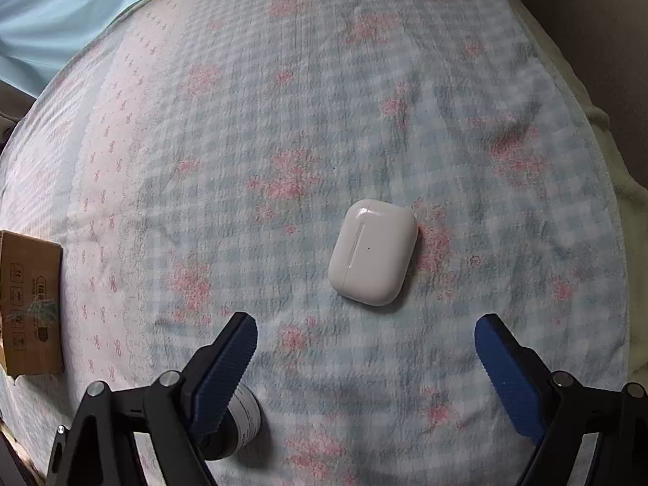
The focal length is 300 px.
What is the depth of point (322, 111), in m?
0.201
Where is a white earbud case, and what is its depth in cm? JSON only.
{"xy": [373, 251], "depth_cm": 16.3}
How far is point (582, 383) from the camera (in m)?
0.138
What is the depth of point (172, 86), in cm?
23.3
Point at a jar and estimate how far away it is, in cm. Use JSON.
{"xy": [242, 418], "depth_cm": 14.5}
